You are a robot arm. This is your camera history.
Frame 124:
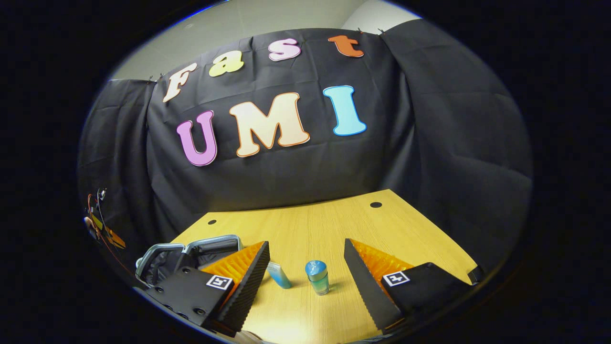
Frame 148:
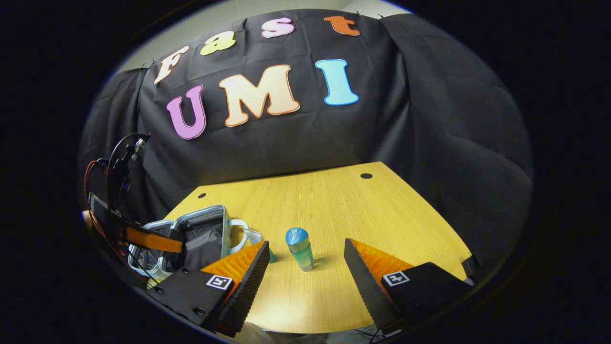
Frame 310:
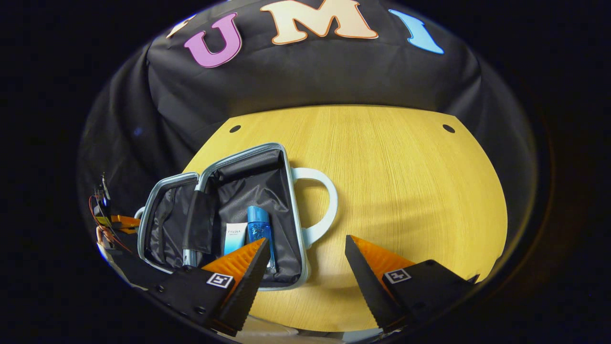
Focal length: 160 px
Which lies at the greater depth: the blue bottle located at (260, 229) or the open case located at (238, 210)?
the open case

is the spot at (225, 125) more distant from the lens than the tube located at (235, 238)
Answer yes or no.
yes

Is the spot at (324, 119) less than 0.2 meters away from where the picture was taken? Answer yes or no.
no

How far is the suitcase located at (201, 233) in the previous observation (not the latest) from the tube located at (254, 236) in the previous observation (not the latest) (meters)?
about 0.305 meters

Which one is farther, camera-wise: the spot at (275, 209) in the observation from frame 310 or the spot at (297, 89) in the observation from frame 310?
the spot at (297, 89) in the observation from frame 310

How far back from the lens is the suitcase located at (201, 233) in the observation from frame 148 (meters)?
about 0.395 meters

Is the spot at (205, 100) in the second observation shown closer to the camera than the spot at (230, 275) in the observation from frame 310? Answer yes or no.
no

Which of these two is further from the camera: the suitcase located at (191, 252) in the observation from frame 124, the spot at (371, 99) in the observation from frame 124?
the spot at (371, 99) in the observation from frame 124

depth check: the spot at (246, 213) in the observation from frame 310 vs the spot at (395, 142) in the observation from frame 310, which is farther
the spot at (395, 142) in the observation from frame 310

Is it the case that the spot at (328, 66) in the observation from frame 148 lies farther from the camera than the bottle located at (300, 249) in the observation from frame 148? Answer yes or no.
yes

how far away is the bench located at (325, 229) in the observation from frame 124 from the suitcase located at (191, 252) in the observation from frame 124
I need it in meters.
about 0.532 meters

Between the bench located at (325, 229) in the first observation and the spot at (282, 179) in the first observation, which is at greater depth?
the spot at (282, 179) in the first observation

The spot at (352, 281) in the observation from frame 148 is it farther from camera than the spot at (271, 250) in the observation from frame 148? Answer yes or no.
no

